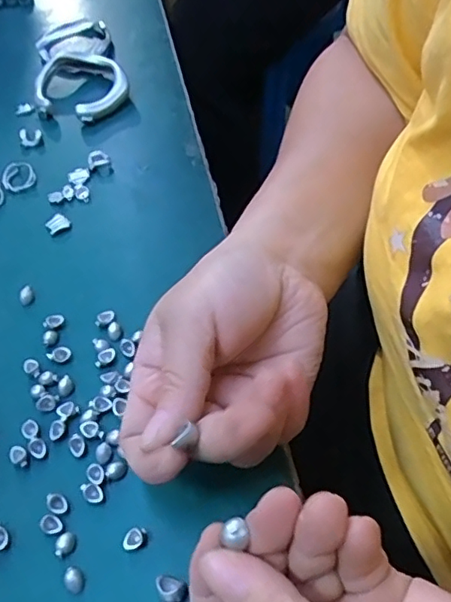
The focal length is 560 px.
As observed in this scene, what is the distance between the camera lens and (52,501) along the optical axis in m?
0.244

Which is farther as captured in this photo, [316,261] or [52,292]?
[52,292]

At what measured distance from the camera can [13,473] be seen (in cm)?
25.6

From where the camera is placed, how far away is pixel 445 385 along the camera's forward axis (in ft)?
0.669

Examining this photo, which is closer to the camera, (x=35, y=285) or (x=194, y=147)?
(x=35, y=285)

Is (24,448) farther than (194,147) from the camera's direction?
No

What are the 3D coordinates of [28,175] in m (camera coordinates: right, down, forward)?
(-0.131, -0.083, 0.374)

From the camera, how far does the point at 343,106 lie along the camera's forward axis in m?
0.316

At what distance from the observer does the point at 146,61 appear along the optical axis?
44.3 cm

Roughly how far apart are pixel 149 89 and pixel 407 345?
11.48 inches

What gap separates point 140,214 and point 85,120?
3.75 inches

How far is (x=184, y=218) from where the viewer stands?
351 mm

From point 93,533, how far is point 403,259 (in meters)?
0.174

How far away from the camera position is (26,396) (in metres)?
0.279

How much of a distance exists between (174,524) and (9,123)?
12.76 inches

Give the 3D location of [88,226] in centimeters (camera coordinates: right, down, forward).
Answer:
(-8.6, -4.7, 35.2)

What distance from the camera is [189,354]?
8.58 inches

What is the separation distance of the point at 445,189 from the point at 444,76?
40mm

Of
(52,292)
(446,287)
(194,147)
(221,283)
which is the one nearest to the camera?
(446,287)

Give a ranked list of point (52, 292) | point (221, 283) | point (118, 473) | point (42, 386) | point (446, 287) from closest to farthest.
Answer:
1. point (446, 287)
2. point (221, 283)
3. point (118, 473)
4. point (42, 386)
5. point (52, 292)

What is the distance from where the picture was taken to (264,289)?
9.35 inches

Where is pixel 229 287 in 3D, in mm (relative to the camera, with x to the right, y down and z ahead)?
(2, -6, 229)

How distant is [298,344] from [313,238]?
5.4 cm
